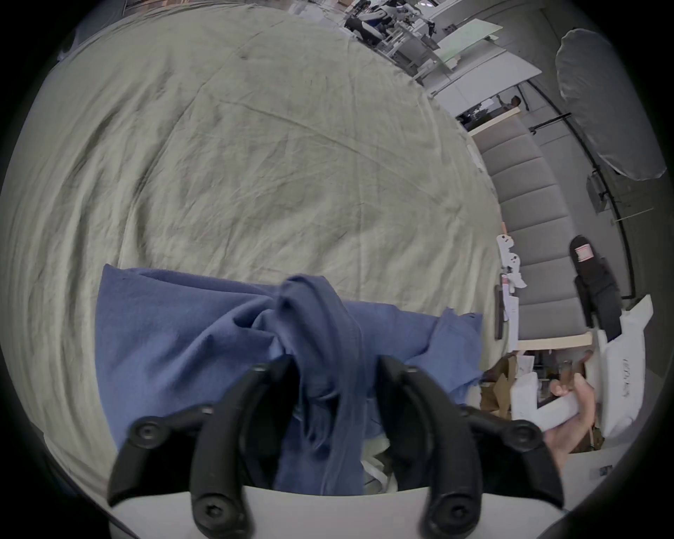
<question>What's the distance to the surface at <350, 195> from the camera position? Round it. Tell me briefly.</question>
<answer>Maybe 21 cm.</answer>
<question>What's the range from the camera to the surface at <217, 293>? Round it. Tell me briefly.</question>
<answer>Close to 12 cm.</answer>
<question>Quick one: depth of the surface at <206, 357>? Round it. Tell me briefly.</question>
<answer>The depth is 10 cm.</answer>
